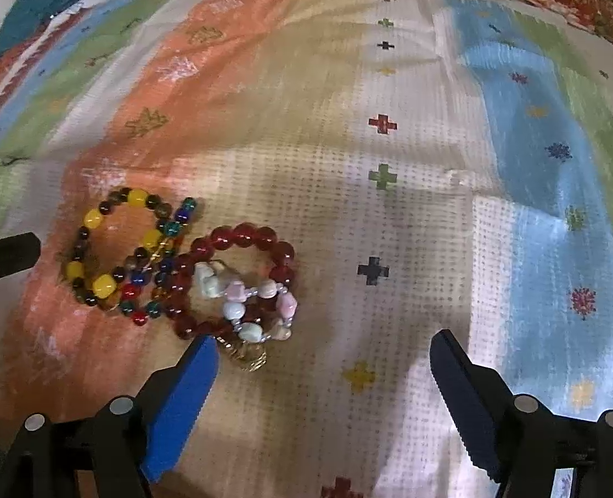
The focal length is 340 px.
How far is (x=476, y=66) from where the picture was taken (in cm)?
25.7

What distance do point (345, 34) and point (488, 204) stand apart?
22.1 cm

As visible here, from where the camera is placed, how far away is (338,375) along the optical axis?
15.1 centimetres

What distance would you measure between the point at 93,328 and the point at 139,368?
0.139ft

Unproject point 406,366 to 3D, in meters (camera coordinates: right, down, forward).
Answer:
(0.047, 0.056, 0.148)

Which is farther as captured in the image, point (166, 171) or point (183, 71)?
point (183, 71)

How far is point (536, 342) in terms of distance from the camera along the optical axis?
150 mm

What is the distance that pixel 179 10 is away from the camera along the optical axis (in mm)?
328

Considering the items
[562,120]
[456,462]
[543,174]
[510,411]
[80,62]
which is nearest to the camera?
[510,411]

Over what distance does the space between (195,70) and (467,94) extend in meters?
0.238

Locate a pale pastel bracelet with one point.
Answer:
(247, 305)

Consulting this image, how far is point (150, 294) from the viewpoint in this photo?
0.590 ft

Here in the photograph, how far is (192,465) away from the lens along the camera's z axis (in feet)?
0.448

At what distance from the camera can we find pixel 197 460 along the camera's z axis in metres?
0.138

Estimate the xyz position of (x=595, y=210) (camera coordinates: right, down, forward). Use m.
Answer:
(0.211, -0.029, 0.179)

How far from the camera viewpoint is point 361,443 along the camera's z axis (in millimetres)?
133

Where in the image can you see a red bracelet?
[242,236]

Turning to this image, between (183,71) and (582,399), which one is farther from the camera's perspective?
(183,71)

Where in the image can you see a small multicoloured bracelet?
(155, 278)

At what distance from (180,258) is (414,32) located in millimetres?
306

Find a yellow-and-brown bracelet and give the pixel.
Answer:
(103, 284)
